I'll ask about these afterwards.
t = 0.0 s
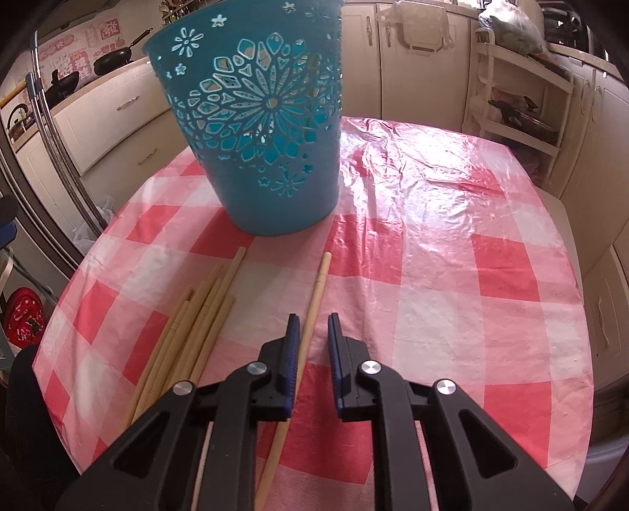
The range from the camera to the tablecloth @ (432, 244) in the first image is 6 in.
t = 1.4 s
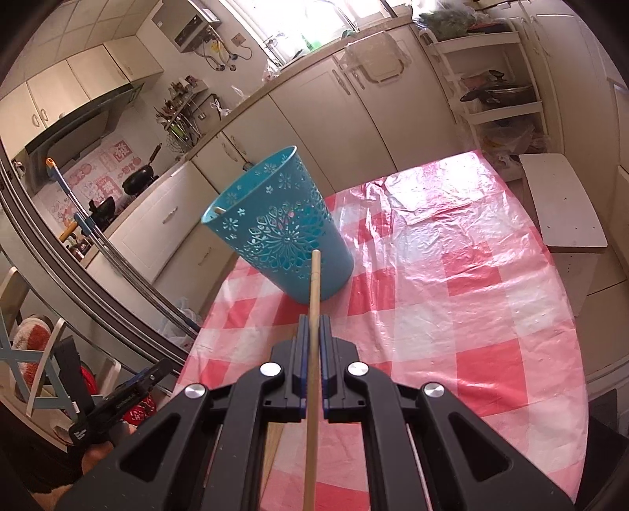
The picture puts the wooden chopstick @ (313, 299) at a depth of 5 in.
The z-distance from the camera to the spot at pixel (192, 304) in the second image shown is 49 in.
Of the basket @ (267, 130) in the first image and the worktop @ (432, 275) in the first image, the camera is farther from the worktop.
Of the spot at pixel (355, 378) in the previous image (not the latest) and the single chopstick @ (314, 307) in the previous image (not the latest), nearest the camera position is the spot at pixel (355, 378) in the previous image (not the latest).
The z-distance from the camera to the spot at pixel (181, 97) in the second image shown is 54 in.
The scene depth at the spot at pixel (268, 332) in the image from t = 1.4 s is 12 in.
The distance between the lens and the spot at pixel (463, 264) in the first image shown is 6 in.
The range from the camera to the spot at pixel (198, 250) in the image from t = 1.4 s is 53 in.
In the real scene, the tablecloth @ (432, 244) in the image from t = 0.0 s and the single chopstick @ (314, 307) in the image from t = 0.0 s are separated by 4 in, point to point.
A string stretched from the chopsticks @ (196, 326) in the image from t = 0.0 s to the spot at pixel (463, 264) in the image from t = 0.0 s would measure 7 in.
